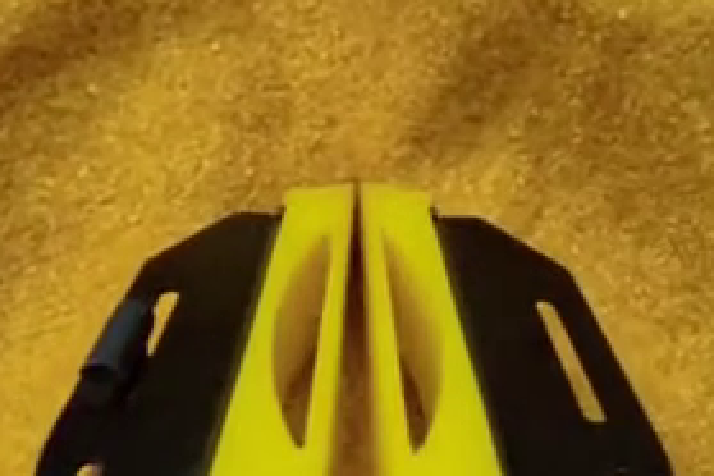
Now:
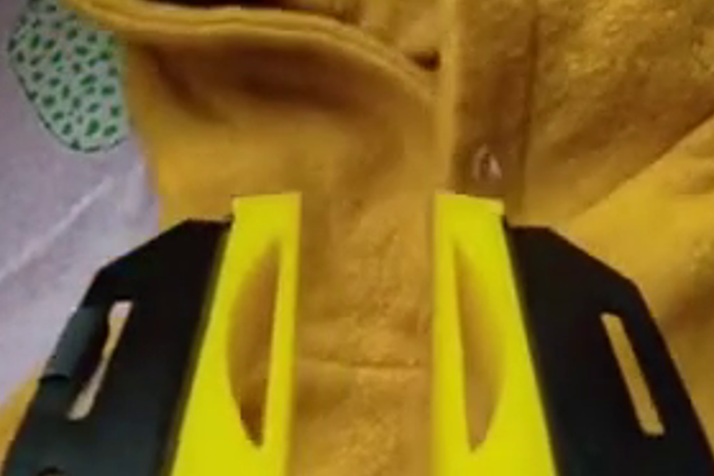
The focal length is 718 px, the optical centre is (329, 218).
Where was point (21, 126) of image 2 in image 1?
out of view
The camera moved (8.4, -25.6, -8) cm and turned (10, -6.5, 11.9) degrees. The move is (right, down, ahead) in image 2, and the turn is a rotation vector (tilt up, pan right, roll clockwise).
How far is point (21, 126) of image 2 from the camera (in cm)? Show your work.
Same point in image 1: out of view, so can't triangulate
Estimated depth ~ 40.5 cm
